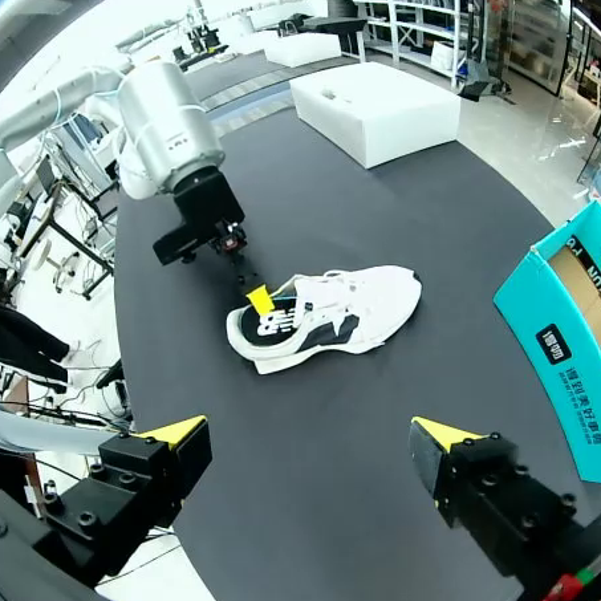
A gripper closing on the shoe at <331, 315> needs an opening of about 11.0 cm.
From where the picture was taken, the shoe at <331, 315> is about 35.9 cm away.
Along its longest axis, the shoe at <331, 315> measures 28.5 cm.
